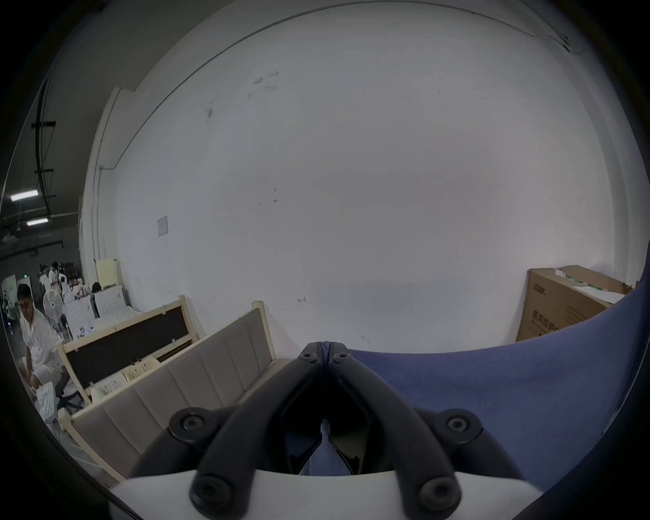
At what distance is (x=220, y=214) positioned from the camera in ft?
3.603

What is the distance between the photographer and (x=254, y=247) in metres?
1.052

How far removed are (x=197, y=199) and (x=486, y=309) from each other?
6.282ft

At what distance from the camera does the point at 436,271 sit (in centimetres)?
77.9

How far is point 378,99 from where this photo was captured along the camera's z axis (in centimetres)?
70.7

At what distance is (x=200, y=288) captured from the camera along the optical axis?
1.276 metres

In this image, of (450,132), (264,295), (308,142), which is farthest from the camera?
(264,295)

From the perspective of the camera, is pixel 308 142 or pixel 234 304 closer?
pixel 308 142

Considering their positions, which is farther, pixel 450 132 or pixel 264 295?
pixel 264 295

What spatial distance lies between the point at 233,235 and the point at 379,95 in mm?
1133

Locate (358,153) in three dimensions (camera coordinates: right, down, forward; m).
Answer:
(0.152, -0.498, 0.793)

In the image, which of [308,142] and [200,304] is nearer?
[308,142]

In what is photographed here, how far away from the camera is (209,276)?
1.220 m

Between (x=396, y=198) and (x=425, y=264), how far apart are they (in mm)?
321

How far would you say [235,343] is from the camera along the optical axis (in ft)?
2.679

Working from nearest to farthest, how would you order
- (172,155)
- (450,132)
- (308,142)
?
1. (450,132)
2. (308,142)
3. (172,155)

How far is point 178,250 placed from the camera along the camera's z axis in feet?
4.305

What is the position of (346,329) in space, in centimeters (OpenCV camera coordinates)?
(11.2, 35.9, 95.9)

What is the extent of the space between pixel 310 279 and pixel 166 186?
161.7cm

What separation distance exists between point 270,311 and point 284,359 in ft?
1.069

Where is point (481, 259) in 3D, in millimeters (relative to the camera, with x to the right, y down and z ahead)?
(720, -6, 698)

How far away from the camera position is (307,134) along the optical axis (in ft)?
2.779

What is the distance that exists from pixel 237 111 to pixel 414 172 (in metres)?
1.187
